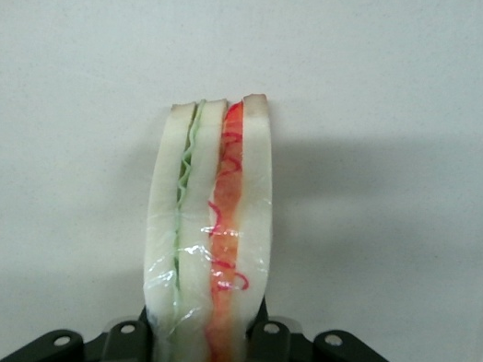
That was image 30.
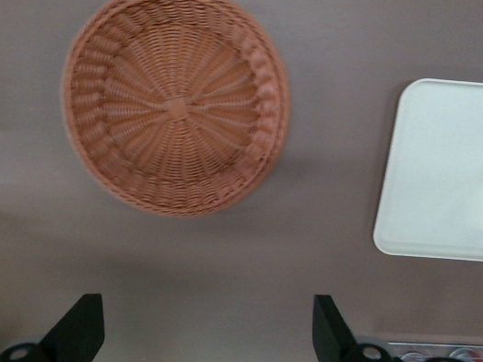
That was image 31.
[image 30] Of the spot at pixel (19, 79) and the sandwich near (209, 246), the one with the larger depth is the spot at pixel (19, 79).
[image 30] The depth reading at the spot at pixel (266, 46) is 17.2 cm.
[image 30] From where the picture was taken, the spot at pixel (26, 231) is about 18.7 cm away.
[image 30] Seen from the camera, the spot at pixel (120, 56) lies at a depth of 17.0 cm.
